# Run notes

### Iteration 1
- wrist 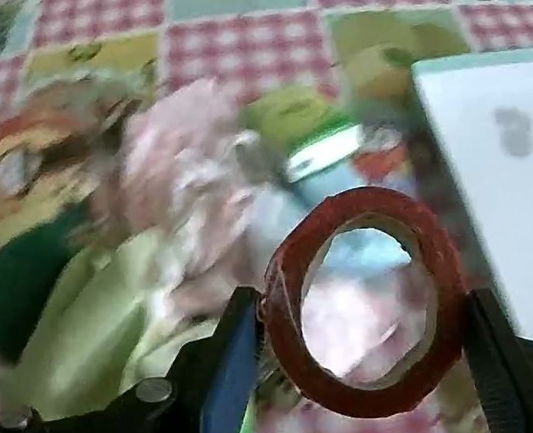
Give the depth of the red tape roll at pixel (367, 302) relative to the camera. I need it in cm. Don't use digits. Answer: twenty-three centimetres

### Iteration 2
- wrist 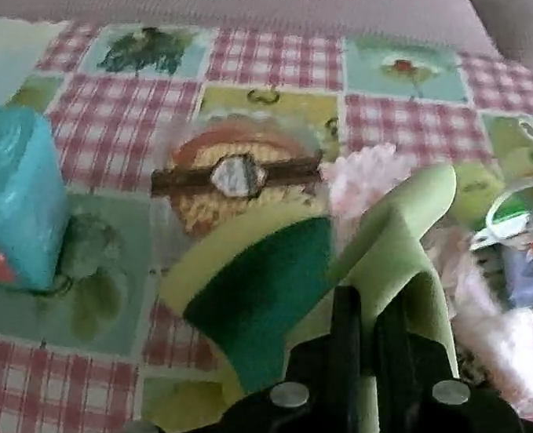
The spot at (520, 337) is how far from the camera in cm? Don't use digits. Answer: twenty-one centimetres
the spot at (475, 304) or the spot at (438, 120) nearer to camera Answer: the spot at (475, 304)
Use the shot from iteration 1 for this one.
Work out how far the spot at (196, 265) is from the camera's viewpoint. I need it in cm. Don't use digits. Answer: twenty-one centimetres
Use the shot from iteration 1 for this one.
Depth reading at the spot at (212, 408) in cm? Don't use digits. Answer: eight centimetres

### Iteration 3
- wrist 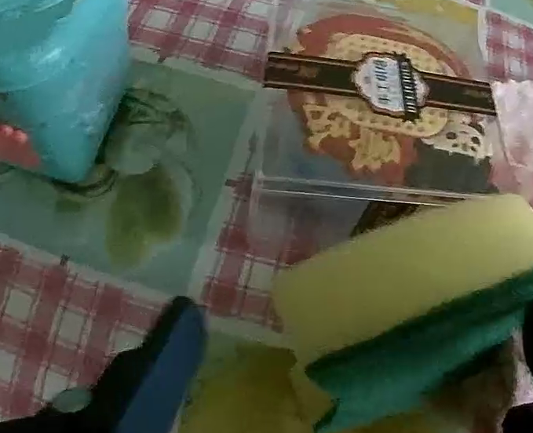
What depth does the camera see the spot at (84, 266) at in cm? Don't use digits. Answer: nineteen centimetres
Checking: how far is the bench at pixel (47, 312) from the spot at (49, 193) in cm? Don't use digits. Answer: five centimetres

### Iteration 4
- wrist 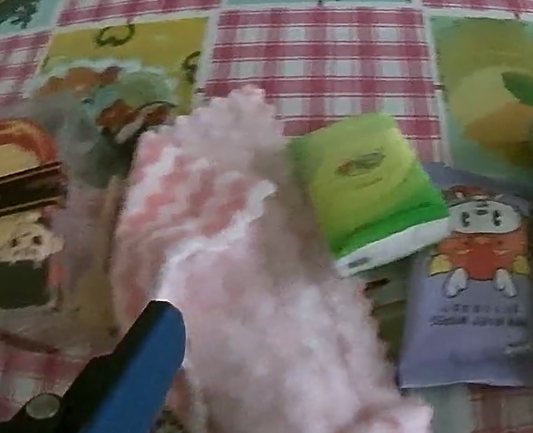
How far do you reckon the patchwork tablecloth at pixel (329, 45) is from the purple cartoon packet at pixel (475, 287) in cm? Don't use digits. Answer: fifteen centimetres

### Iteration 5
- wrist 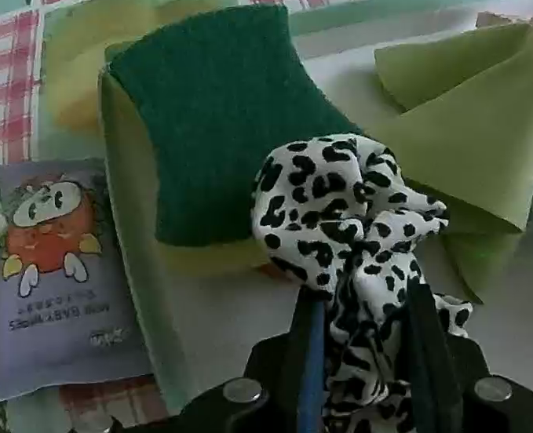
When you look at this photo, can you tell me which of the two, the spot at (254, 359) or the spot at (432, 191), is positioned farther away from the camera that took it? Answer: the spot at (432, 191)
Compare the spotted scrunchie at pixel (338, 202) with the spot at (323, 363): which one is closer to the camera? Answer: the spot at (323, 363)
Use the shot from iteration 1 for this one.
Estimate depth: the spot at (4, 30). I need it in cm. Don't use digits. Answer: thirty-six centimetres
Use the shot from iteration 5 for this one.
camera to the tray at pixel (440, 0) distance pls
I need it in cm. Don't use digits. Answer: twenty-one centimetres
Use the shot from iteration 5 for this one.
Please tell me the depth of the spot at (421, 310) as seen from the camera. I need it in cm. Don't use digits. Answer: ten centimetres
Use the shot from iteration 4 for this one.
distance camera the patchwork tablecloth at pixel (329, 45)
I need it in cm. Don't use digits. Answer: twenty-five centimetres
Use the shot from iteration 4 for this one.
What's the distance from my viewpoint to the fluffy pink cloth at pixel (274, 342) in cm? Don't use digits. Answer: sixteen centimetres
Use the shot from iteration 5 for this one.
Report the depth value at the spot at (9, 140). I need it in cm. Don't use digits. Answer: twenty-one centimetres
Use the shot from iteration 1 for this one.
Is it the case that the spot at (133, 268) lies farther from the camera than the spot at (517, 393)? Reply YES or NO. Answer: YES
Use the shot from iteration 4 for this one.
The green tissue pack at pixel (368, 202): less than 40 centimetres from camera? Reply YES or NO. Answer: YES
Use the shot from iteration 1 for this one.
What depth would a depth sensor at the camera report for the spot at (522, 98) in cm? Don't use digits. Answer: thirty-one centimetres
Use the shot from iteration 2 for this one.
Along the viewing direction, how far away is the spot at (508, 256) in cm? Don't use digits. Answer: twenty-eight centimetres
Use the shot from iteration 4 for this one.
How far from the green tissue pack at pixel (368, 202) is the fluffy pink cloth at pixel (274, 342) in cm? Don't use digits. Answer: six centimetres
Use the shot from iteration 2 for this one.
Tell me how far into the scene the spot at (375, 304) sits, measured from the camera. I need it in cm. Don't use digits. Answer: eleven centimetres
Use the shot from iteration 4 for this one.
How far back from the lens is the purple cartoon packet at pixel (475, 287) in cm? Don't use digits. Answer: seventeen centimetres
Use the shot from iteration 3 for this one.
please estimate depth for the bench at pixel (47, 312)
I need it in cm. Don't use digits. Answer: eighteen centimetres
